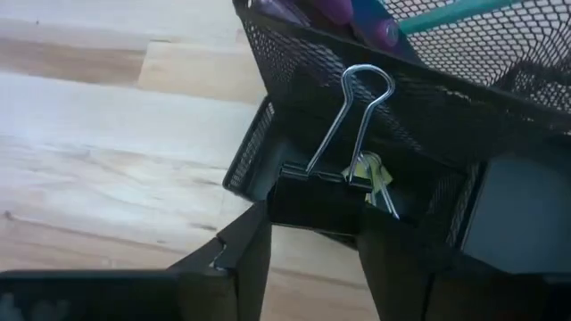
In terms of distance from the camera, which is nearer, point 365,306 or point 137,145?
point 365,306

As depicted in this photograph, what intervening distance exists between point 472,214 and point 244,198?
0.424 ft

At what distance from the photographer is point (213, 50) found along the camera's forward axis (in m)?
0.20

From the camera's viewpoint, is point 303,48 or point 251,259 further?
point 303,48

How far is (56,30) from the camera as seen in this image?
0.22 metres

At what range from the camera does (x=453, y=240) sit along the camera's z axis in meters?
0.15

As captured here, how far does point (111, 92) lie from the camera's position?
201 millimetres

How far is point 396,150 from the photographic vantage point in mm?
165

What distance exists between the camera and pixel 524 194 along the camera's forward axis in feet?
0.53

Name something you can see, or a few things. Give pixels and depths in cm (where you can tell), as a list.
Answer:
- organizer (463, 98)
- black binder clip (317, 198): 10.1 cm

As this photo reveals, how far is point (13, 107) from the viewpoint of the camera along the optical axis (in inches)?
8.04

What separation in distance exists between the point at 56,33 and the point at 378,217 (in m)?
0.26

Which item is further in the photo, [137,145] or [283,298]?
[137,145]

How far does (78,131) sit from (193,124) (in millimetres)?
81

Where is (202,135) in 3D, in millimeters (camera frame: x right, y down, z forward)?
(-55, -17, 188)

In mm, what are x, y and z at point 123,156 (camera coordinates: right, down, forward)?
(-107, -4, 189)

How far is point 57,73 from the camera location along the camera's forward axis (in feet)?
0.68

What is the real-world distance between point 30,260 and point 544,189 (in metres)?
0.31
